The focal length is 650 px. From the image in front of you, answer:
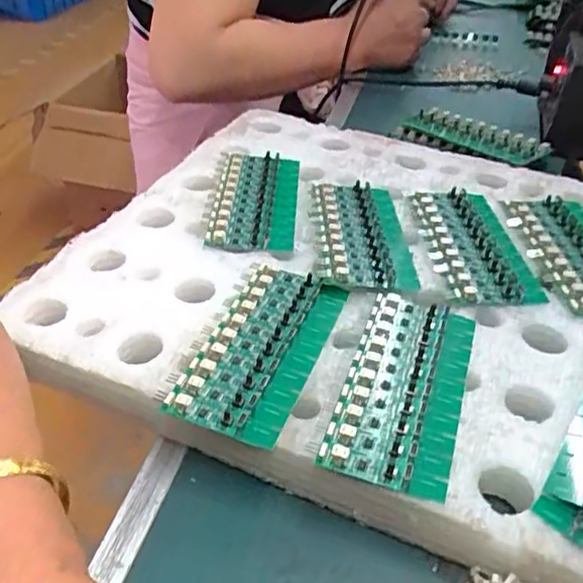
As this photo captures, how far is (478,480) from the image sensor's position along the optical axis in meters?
0.32

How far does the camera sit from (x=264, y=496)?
34.1 centimetres

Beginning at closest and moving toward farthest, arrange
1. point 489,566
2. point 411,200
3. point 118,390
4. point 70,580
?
1. point 70,580
2. point 489,566
3. point 118,390
4. point 411,200

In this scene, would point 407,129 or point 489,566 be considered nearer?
point 489,566

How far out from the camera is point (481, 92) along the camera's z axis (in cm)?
81.3

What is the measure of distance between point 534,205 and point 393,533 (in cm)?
30.3

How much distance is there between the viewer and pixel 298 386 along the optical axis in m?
0.35

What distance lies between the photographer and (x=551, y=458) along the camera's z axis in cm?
32.2

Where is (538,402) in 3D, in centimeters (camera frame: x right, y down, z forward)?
(13.3, 6.0, 35.3)

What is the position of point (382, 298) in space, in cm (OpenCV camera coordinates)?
(5.7, 0.4, 40.7)

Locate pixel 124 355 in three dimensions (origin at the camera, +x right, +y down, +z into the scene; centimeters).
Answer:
(-9.7, 3.7, 37.4)

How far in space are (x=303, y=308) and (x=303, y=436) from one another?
0.328 ft

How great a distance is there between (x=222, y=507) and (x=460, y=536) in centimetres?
11.9

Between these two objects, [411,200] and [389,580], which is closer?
[389,580]

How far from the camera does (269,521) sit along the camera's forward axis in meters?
0.33

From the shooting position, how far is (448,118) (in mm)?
667

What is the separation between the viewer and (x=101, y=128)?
1.58 m

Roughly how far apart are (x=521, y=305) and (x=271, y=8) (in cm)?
62.7

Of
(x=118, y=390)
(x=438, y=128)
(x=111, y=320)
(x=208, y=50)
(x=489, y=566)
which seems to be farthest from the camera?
(x=208, y=50)

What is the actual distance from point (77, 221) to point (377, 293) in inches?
64.78

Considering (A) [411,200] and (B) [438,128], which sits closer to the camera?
(A) [411,200]

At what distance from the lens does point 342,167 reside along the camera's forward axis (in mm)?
559
